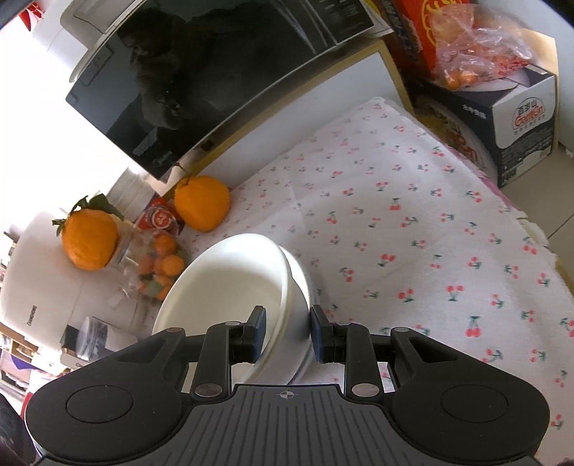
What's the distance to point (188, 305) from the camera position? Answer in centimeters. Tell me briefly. Somewhere near 17.0 cm.
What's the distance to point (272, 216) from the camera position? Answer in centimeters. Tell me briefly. Somewhere near 37.7 cm.
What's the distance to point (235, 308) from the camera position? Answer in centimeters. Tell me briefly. Somewhere near 17.2 cm.
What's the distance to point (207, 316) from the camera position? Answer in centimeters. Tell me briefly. Somewhere near 17.2 cm.
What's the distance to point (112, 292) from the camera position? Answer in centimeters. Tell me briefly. Somewhere near 37.9 cm.
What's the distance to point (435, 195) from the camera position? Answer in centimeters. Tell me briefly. Somewhere near 24.2 cm.
